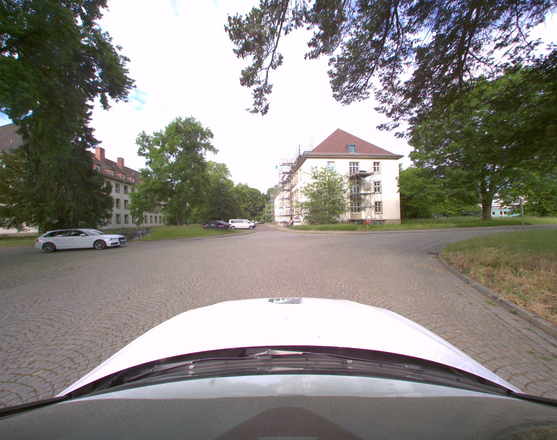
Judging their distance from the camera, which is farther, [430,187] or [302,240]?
[430,187]

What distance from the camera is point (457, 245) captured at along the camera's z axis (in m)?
8.80

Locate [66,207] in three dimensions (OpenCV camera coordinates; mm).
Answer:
(-22560, -1197, 21779)

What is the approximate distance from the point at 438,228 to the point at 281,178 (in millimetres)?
33956

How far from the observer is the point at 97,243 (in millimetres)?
13451

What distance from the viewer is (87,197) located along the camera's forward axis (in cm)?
2409

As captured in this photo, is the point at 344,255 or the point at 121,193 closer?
the point at 344,255

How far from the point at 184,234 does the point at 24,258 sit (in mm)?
11669

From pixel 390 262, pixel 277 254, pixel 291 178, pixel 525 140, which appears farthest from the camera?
pixel 291 178

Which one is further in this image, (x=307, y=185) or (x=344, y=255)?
(x=307, y=185)

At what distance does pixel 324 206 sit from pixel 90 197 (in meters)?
28.9

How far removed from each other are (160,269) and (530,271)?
9786 millimetres

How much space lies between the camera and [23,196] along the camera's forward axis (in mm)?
20768

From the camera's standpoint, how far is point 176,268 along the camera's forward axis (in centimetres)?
718

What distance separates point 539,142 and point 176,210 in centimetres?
4566

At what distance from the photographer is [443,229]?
2215 cm

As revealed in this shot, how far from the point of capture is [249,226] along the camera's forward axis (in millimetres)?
40098

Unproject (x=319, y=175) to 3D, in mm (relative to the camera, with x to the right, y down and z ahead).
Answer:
(5032, -5793, 28131)

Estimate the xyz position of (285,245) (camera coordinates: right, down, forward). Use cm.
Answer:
(21, 156, 1244)

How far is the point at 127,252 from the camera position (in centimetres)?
1182

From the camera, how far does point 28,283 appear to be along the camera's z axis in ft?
20.0

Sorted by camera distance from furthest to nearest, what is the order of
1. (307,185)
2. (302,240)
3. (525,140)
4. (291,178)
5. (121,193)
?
1. (121,193)
2. (291,178)
3. (307,185)
4. (302,240)
5. (525,140)

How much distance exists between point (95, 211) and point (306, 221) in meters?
29.1
